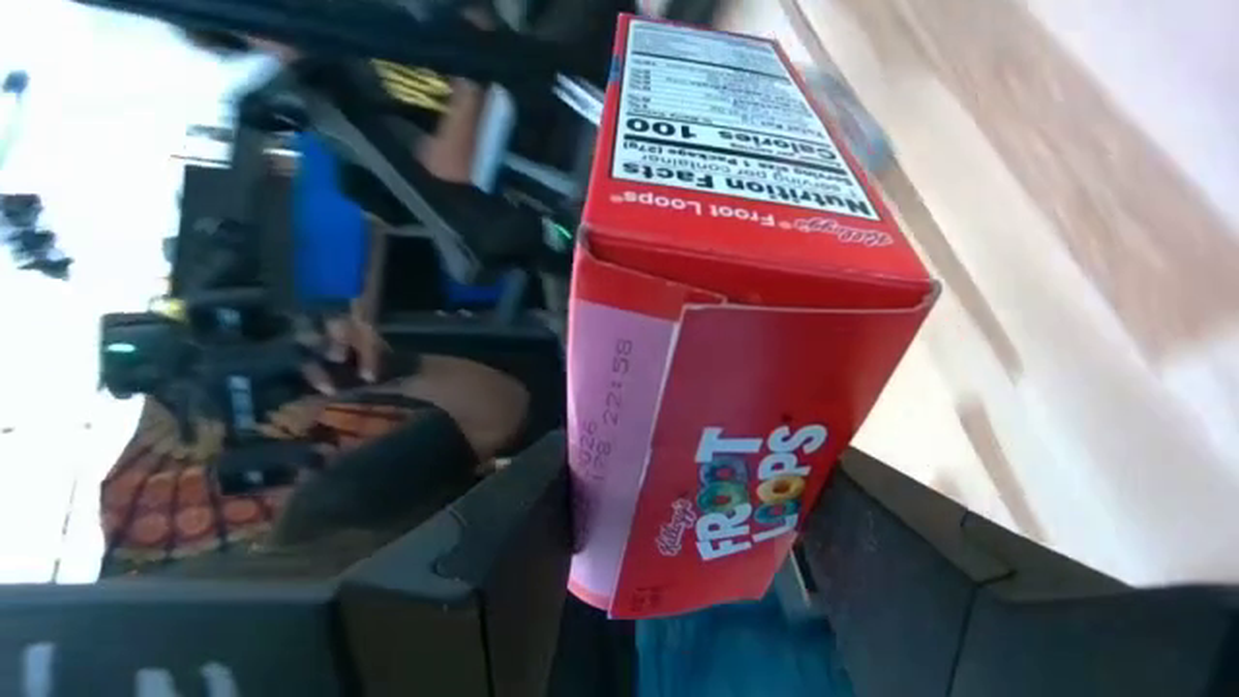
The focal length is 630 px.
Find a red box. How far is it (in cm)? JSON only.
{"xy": [755, 289], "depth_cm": 7.1}
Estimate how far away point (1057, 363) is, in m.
0.28
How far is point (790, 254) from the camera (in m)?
0.07
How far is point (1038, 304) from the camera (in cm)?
28.6
